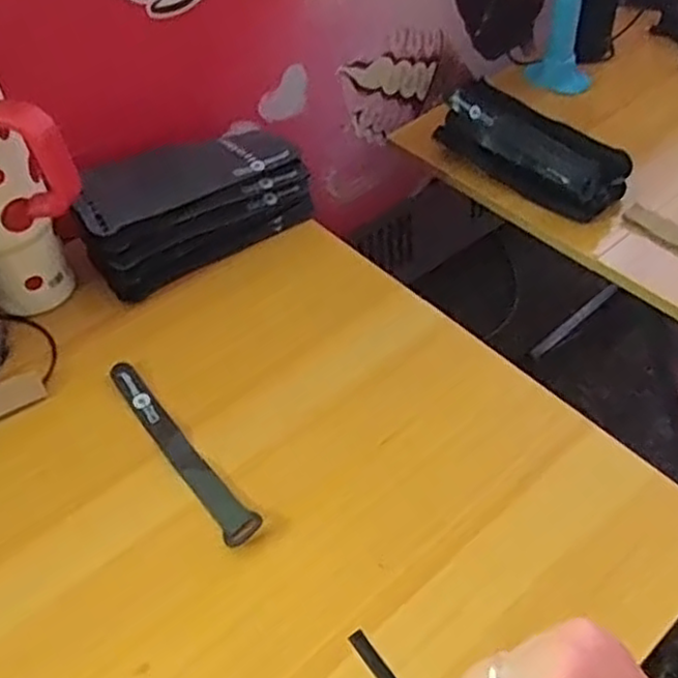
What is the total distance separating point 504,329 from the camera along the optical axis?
4.473ft

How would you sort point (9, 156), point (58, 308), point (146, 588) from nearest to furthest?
point (146, 588)
point (9, 156)
point (58, 308)

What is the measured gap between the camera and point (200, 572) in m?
0.489

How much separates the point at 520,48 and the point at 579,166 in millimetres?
318

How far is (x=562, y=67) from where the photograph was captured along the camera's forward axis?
0.884 meters

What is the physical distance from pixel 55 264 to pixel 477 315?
2.909ft

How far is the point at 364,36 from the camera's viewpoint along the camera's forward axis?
0.808 metres

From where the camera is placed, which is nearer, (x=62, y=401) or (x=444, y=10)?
(x=62, y=401)

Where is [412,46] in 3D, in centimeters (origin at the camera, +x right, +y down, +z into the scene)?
(8.7, -34.9, 86.5)

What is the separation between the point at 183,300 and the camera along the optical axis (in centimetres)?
66.9

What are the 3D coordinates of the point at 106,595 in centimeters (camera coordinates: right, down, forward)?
(-14.8, 16.4, 48.5)

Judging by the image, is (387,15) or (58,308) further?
(387,15)

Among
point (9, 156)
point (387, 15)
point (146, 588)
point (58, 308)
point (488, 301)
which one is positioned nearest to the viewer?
point (146, 588)

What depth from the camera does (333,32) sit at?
0.777 meters

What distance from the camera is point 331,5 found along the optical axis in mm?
754

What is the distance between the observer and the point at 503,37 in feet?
3.080

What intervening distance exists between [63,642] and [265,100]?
55.1cm

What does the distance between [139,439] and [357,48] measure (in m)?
0.498

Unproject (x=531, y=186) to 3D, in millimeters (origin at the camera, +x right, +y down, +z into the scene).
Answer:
(199, -158, 752)

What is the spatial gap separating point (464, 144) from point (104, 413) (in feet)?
1.528

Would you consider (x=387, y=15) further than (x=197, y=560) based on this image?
Yes

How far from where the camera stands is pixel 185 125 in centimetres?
81.4

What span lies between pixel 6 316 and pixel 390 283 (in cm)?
33.5
